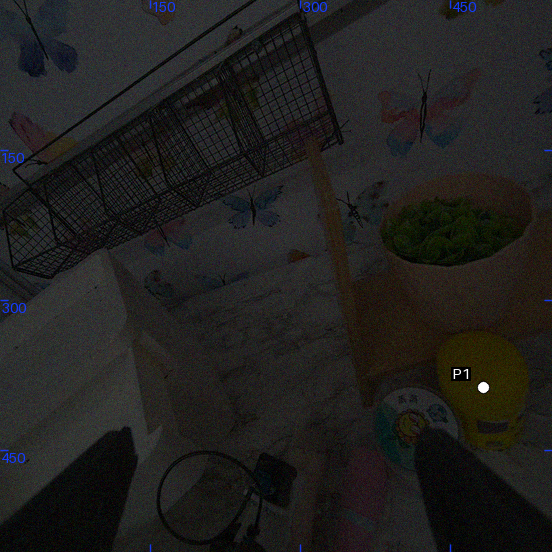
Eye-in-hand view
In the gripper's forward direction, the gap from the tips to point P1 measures 6 inches.
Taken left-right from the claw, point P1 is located 8 inches to the right.
